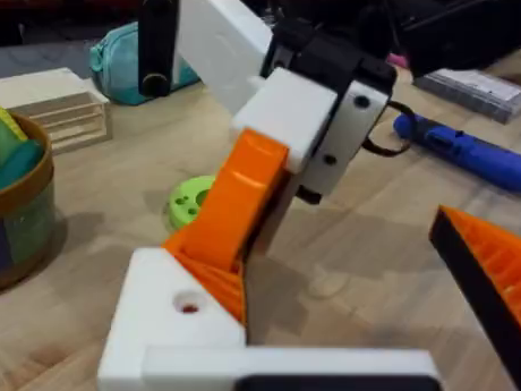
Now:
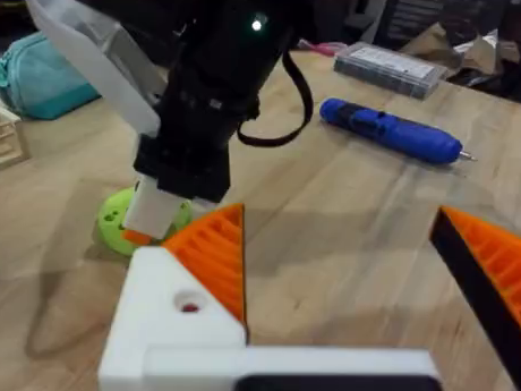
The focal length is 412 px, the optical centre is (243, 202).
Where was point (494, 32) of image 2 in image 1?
out of view
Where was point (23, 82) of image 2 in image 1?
[114, 68]
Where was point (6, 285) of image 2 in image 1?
[83, 248]
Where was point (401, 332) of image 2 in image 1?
[459, 356]
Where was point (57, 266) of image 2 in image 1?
[129, 238]
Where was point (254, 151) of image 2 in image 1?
hidden
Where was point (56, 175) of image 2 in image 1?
[134, 156]
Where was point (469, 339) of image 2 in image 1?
out of view
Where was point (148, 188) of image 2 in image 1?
hidden
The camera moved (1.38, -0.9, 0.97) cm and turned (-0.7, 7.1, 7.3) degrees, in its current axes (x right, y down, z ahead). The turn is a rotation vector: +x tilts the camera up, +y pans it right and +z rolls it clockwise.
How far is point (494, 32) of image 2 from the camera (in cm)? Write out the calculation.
Same point in image 1: out of view, so can't triangulate
Depth by eye ≈ 151.7 cm
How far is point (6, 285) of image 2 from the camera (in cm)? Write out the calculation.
Same point in image 1: (83, 248)
Lens distortion: small
With the camera's turn undone = (83, 248) rotated by (0.7, -7.1, -7.3) degrees = (29, 270)
Disparity in x = 29 − 6 = 23 px
Pixels from centre = 29 − 243 = -214 px
Depth = (focal length × move right − pixels from centre × move ahead) / disparity = (412 × 1.38 − (-214) × 0.97) / 23 = (568.56 − (-207.58)) / 23 = 776.14 / 23 = 33.7 cm
